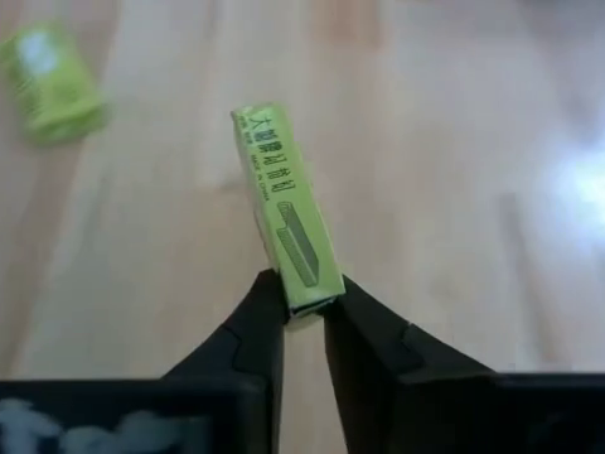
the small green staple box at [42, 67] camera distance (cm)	15.8
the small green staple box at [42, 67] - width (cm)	2.9
